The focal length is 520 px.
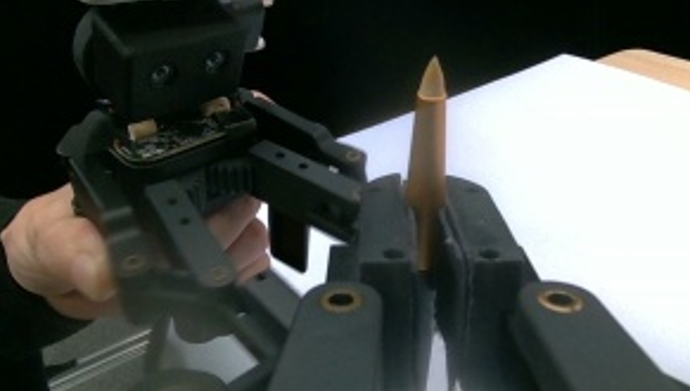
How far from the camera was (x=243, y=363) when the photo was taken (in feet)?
1.05

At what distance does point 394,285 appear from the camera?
0.08 m

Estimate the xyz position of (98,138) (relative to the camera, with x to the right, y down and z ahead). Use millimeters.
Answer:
(-82, -19, 176)

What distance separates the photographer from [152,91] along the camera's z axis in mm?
165

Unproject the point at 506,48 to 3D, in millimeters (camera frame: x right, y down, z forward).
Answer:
(321, -291, 998)

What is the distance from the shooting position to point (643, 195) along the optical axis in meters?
0.36

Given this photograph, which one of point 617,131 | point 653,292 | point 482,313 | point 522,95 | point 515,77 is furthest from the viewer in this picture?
point 515,77

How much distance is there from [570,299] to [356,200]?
10.5 centimetres

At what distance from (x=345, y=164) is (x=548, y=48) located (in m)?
0.99

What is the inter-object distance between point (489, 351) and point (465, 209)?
0.03m

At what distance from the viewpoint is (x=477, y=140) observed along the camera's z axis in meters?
0.49

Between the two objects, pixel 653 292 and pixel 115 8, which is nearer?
pixel 115 8

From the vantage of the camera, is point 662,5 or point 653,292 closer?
point 653,292

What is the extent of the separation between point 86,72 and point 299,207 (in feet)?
0.27

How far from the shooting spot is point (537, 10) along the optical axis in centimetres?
98.6

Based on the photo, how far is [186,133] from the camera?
17.6 cm

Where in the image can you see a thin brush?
(423, 129)

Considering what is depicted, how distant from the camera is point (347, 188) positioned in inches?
6.82
